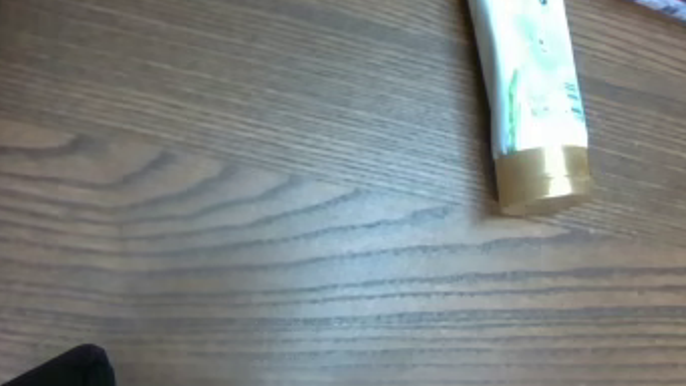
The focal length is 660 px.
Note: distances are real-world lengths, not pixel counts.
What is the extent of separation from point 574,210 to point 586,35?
0.343ft

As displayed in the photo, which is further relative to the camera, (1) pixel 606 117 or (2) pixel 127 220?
(1) pixel 606 117

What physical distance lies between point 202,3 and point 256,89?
0.173 feet

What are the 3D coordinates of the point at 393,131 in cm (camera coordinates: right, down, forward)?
(2.7, -3.2, 34.2)

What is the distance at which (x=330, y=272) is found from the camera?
1.079 ft

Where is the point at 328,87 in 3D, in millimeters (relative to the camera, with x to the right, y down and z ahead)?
(-6, -55, 343)

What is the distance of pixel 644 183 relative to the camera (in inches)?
13.88

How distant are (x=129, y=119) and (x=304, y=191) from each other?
0.09 metres

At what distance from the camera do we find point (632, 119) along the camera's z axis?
358mm

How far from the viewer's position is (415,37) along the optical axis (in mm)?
352

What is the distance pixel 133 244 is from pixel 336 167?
0.10 meters

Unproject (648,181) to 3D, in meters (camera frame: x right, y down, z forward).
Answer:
(0.175, -0.006, 0.353)

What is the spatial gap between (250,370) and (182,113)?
127 millimetres

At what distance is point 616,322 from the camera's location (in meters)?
0.34

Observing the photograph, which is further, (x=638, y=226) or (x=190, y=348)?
(x=638, y=226)

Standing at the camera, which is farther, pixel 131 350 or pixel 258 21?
pixel 258 21

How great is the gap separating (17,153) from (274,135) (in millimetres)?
115

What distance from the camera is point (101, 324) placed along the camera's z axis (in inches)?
12.46

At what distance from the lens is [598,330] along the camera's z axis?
33.8 cm

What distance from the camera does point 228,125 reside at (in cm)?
33.4

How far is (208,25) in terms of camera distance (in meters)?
0.34
